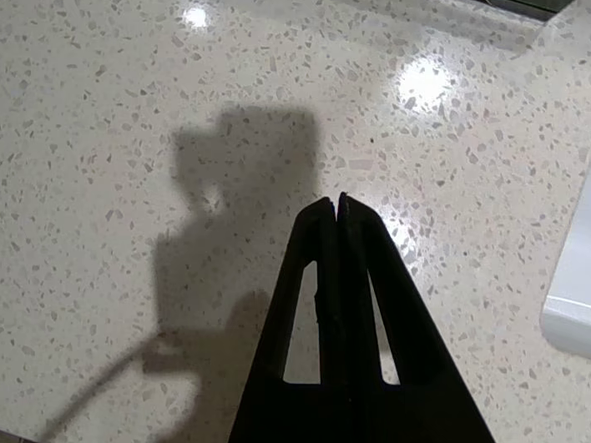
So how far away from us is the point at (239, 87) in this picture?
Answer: I'd say 27.2 cm.
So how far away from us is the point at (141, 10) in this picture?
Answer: I'd say 27.2 cm.
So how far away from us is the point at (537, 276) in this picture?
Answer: I'd say 26.8 cm.
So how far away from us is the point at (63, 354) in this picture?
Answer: I'd say 27.6 cm.
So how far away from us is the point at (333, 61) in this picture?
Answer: I'd say 27.1 cm.
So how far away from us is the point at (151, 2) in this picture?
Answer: I'd say 27.2 cm.
